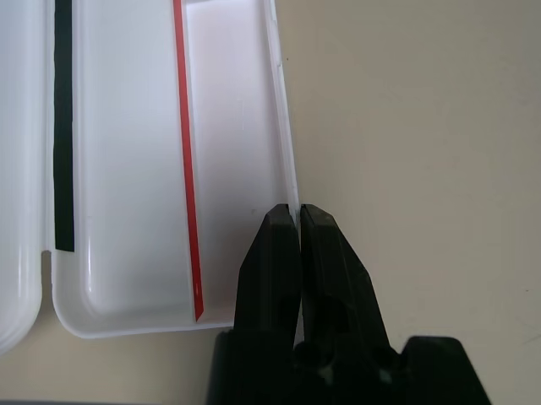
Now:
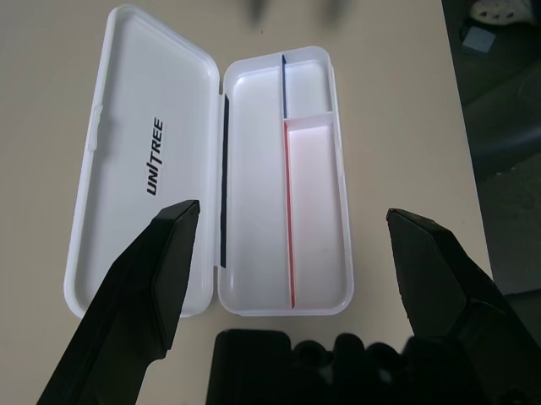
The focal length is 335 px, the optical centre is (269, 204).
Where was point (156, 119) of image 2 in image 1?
out of view
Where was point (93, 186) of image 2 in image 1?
out of view
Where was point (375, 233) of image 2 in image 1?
[466, 249]
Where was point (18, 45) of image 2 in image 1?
out of view
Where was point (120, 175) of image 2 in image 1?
out of view
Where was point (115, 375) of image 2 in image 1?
on the gripper
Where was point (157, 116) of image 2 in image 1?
out of view
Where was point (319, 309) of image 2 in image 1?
hidden
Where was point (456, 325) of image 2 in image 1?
on the gripper
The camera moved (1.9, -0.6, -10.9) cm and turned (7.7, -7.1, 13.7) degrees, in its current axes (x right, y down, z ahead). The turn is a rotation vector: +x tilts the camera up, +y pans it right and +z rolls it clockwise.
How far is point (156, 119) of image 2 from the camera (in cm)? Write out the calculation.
Same point in image 1: out of view, so can't triangulate
Depth by eye ≈ 22.3 cm
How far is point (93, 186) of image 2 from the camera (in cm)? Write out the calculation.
Same point in image 1: out of view, so can't triangulate
Depth by eye ≈ 17.9 cm
